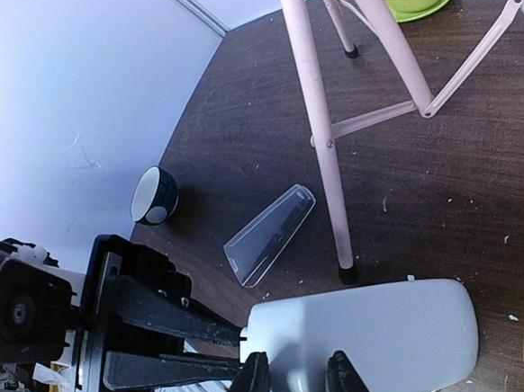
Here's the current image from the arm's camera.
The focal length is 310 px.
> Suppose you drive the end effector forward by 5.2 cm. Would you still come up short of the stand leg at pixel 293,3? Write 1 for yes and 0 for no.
1
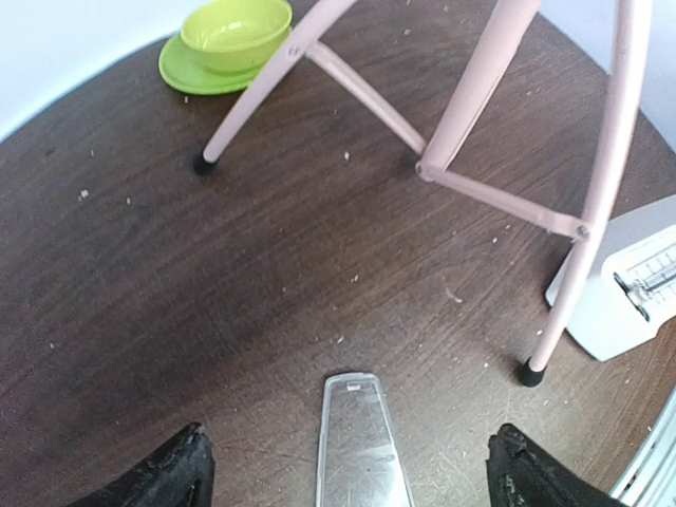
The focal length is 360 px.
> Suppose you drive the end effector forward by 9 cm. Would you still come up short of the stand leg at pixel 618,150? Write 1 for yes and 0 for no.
0
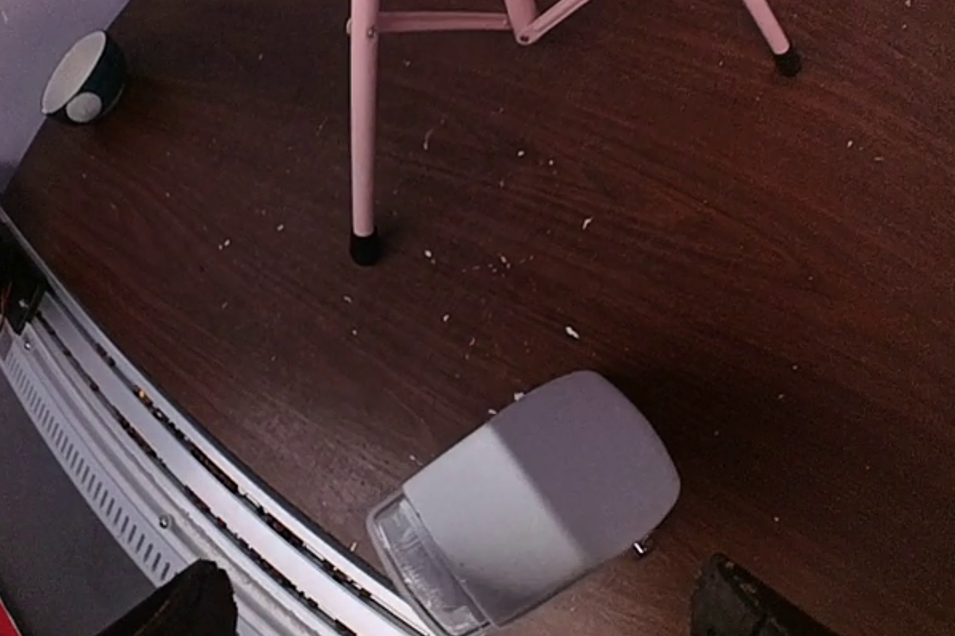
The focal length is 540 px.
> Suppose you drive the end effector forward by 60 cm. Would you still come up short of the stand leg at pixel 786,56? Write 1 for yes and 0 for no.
0
